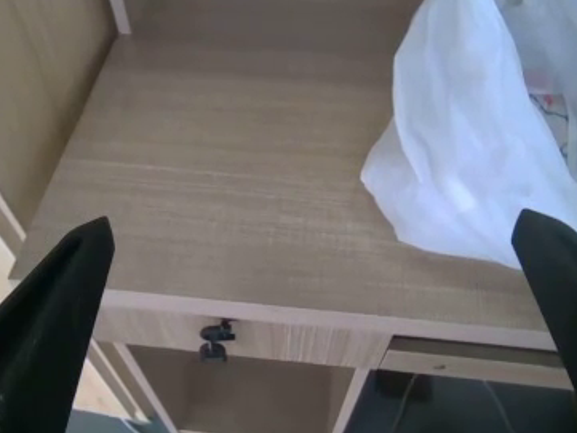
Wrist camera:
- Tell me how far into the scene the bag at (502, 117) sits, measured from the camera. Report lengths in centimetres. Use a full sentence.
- The range from the camera to the bag at (502, 117) is 37.5 cm.
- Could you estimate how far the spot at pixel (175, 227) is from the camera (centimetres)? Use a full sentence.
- The spot at pixel (175, 227) lies at roughly 43.4 cm from the camera.
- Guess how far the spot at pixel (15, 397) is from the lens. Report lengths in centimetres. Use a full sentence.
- The spot at pixel (15, 397) has a depth from the camera of 7.9 cm.
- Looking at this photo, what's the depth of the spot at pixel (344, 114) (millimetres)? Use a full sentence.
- The camera sees the spot at pixel (344, 114) at a depth of 527 mm.
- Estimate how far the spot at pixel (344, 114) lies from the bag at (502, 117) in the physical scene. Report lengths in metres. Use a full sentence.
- The estimated distance from the spot at pixel (344, 114) to the bag at (502, 117) is 0.181 m.
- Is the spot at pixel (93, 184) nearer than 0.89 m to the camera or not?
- Yes.
